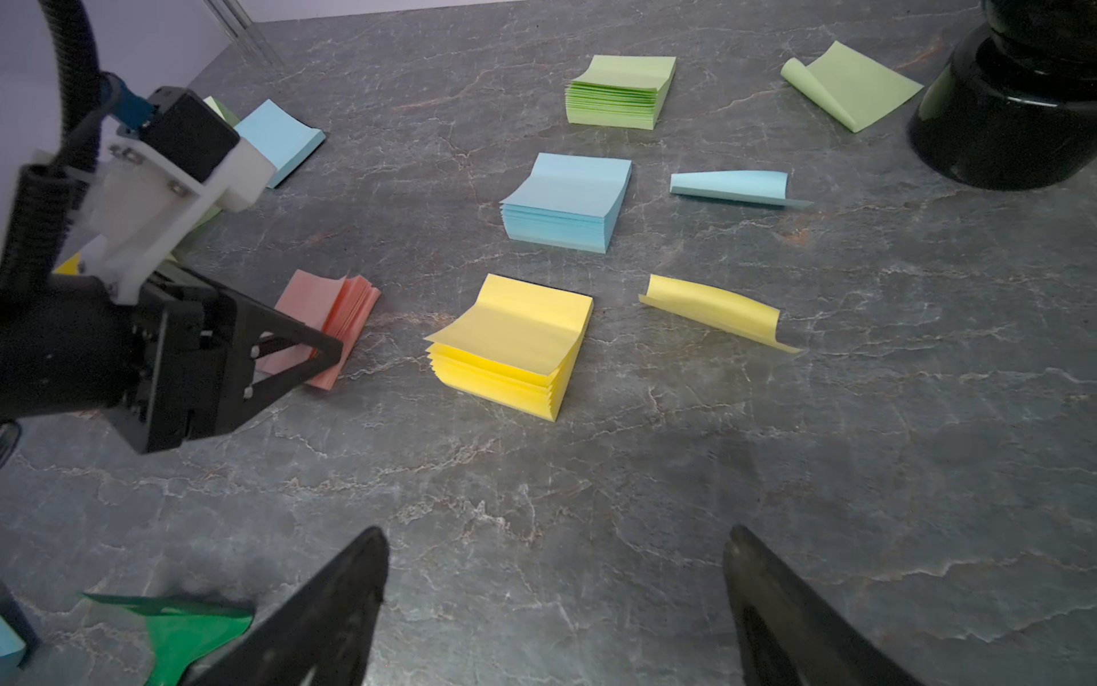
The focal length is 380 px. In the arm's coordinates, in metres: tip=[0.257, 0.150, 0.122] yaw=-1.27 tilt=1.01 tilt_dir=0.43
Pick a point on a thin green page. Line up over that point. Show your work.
Thin green page: pixel (847, 82)
Spot straight below the gripper: (599, 564)
Error right in the image ≈ 0.208 m
Error up in the image ≈ 0.301 m
Image right, in the arm's axes = (cos(yaw), sin(yaw)) = (cos(-1.27), sin(-1.27)) = (0.296, -0.955)
Image up, in the arm's axes = (-sin(yaw), cos(yaw)) = (0.955, 0.296)
Move = error right * image right + error up * image up = 0.208 * (0.296, -0.955) + 0.301 * (0.955, 0.296) = (0.349, -0.110) m
New position = tip + move = (0.257, 0.150) + (0.349, -0.110) = (0.606, 0.040) m
Length of the move = sqrt(0.349^2 + (-0.110)^2) = 0.366 m
Lined up already (within 0.02 m)? 0.366 >= 0.02, so no
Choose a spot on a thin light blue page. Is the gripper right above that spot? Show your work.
Thin light blue page: pixel (748, 187)
Spot straight below the gripper: (599, 564)
Error right in the image ≈ 0.115 m
Error up in the image ≈ 0.209 m
Image right, in the arm's axes = (cos(yaw), sin(yaw)) = (cos(-1.27), sin(-1.27)) = (0.296, -0.955)
Image up, in the arm's axes = (-sin(yaw), cos(yaw)) = (0.955, 0.296)
Move = error right * image right + error up * image up = 0.115 * (0.296, -0.955) + 0.209 * (0.955, 0.296) = (0.234, -0.048) m
New position = tip + move = (0.257, 0.150) + (0.234, -0.048) = (0.491, 0.102) m
Length of the move = sqrt(0.234^2 + (-0.048)^2) = 0.239 m
Lined up (within 0.02 m)? 0.239 >= 0.02, so no
